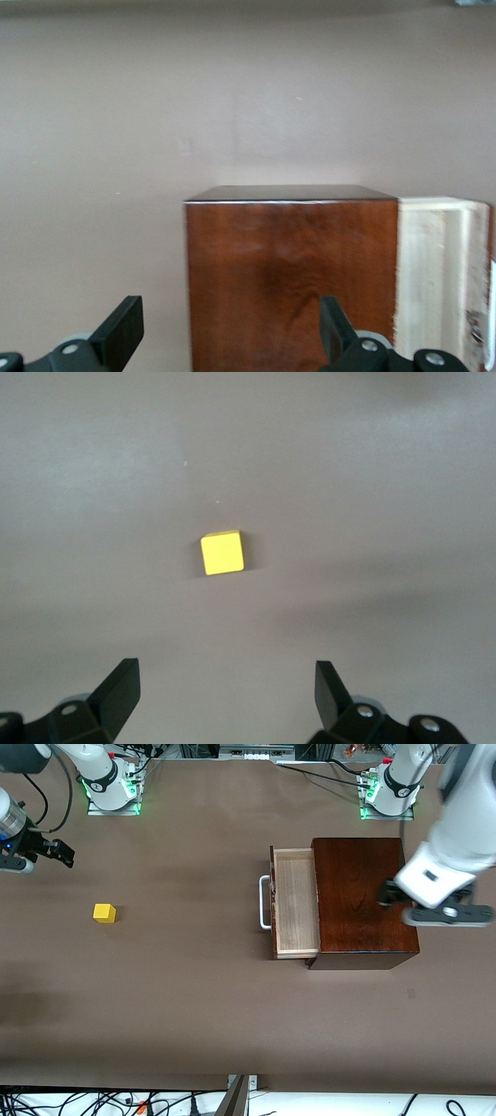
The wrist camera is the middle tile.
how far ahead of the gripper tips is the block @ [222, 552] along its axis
approximately 23.0 cm

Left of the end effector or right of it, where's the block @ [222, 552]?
left

